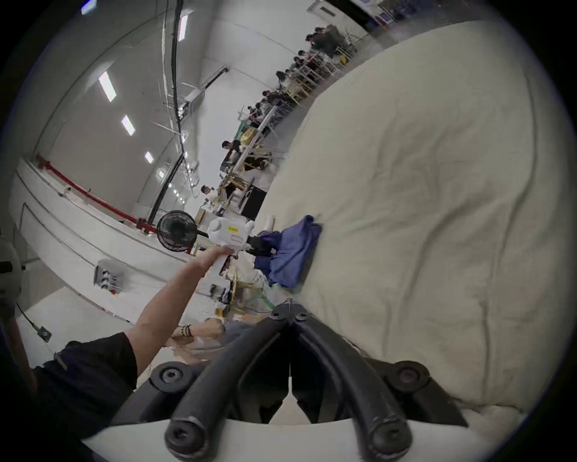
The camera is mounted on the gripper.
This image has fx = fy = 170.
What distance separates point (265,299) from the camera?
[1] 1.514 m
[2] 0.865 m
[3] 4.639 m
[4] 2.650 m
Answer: [1]
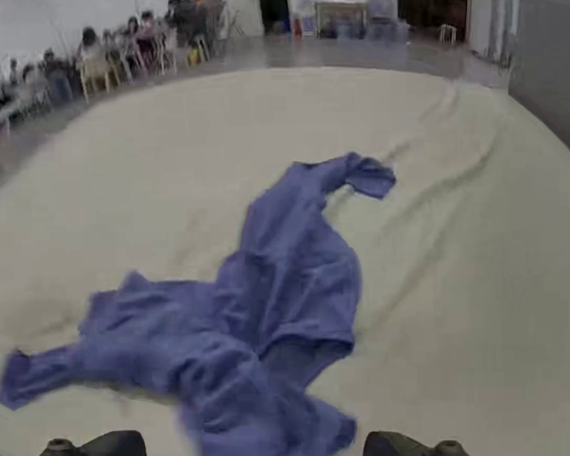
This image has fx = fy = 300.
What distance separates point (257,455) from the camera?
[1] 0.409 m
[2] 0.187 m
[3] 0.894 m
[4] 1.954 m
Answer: [2]
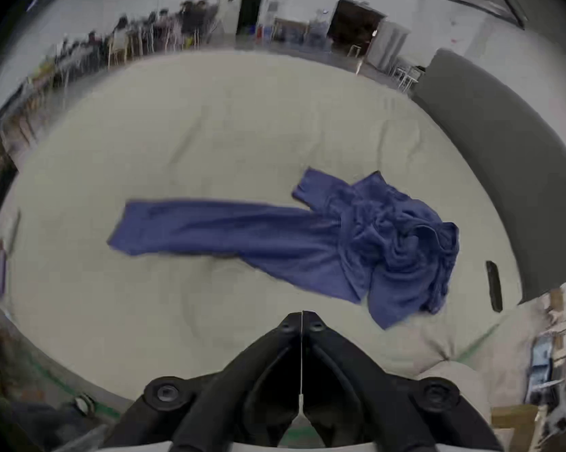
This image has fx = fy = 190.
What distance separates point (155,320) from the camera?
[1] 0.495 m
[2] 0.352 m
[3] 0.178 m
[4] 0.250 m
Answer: [3]
